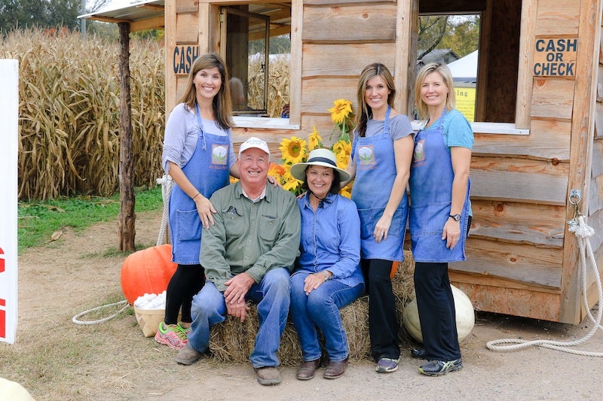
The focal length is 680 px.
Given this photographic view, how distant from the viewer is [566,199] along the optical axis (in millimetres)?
4645

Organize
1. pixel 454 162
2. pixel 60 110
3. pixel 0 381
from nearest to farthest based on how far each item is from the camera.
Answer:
pixel 0 381 < pixel 454 162 < pixel 60 110

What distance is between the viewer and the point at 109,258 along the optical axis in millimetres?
7559

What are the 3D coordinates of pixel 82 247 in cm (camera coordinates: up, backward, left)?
(-57, -812, 262)

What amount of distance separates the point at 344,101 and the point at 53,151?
648cm

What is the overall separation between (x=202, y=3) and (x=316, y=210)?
2358 mm

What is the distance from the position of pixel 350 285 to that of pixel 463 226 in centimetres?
75

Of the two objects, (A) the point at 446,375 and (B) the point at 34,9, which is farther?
(B) the point at 34,9

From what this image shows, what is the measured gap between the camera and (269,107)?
12250mm

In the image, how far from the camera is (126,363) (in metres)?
4.21

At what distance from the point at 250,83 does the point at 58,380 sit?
3.40 m

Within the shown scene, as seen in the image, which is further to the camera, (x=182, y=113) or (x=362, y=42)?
(x=362, y=42)

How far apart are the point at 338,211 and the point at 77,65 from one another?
7.84 meters

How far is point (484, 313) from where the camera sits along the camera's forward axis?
5.43m

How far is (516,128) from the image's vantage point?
473 centimetres

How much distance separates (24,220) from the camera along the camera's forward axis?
30.5ft

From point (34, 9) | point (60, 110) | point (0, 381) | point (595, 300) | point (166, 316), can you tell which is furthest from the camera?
point (34, 9)

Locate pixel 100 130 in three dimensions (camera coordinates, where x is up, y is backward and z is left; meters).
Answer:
(1.09, -10.61, 3.13)

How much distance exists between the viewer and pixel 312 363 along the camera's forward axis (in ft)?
13.2

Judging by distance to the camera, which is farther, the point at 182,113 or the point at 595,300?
the point at 595,300

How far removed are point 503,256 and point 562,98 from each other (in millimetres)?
1181

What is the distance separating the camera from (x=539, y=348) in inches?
181

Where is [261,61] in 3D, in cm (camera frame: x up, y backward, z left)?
(135, -656, 39)
